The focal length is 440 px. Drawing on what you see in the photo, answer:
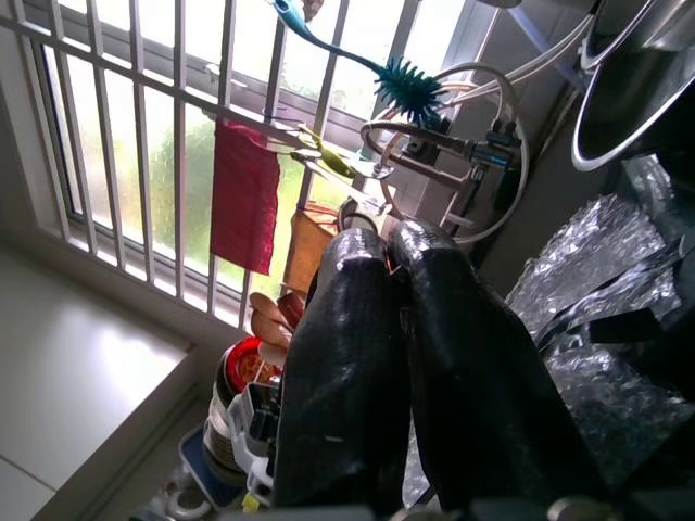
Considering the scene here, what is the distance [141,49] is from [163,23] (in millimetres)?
72

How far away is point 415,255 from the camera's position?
76 mm

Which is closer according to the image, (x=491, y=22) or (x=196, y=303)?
(x=491, y=22)

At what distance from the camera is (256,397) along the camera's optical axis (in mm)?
288

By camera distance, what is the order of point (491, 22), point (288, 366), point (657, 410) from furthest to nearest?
point (491, 22) > point (657, 410) > point (288, 366)

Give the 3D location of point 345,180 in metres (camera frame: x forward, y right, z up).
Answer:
(0.760, 0.004, 0.132)

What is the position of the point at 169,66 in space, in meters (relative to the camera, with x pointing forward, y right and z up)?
(0.925, -0.371, 0.406)

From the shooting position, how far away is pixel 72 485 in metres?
1.040

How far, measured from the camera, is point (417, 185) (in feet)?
2.494

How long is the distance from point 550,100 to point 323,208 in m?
0.457

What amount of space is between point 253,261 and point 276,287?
0.113 metres

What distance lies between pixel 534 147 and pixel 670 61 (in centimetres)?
38.0

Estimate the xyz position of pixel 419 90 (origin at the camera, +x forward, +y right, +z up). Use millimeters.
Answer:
(513, 91, 197)

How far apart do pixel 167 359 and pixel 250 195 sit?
0.649 m

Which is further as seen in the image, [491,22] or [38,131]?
[38,131]

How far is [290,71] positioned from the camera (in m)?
0.814

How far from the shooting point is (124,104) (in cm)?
101.3

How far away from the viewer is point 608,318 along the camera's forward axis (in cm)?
16.0

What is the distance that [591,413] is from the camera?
0.519ft

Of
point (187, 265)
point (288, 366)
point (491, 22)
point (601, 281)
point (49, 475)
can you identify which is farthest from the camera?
point (187, 265)

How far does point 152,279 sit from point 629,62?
127.5 cm

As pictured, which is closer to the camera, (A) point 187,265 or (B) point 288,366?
(B) point 288,366

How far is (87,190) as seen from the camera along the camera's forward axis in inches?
47.94
